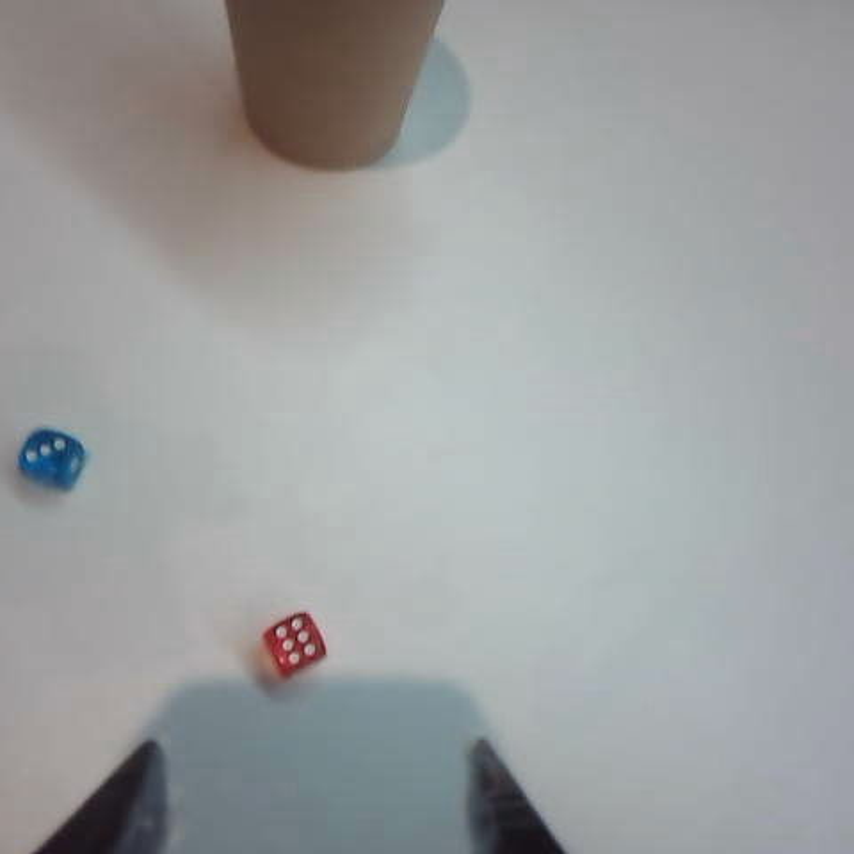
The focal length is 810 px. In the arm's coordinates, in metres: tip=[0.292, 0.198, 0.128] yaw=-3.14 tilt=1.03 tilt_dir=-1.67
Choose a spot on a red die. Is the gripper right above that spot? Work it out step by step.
Red die: pixel (290, 644)
Where the gripper would land: (279, 786)
Error right in the picture: about -0.001 m
Error up in the picture: about 0.029 m
Picture right, in the arm's axes = (cos(yaw), sin(yaw)) = (cos(-3.14), sin(-3.14)) = (-1.000, -0.002)
Picture up, in the arm's axes = (-sin(yaw), cos(yaw)) = (0.002, -1.000)
Move = error right * picture right + error up * picture up = -0.001 * (-1.000, -0.002) + 0.029 * (0.002, -1.000) = (0.001, -0.029) m
Goal = tip + move = (0.292, 0.198) + (0.001, -0.029) = (0.293, 0.169) m
Distance to move = sqrt(0.001^2 + (-0.029)^2) = 0.029 m
Lined up (within 0.02 m)? 0.029 >= 0.02, so no
